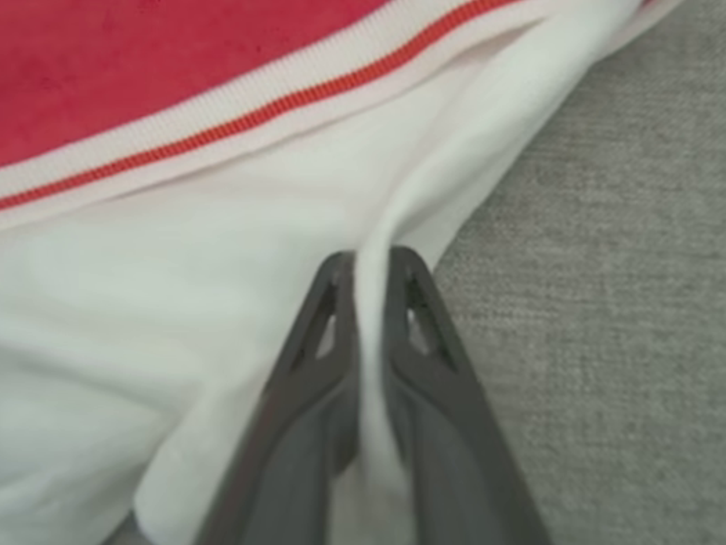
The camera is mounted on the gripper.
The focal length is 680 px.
The z-distance from the camera to the surface at 89,148 is 11 cm.
The z-distance from the camera to the surface at 43,278 is 10 cm.
The z-distance from the camera to the surface at 138,60 is 12 cm.
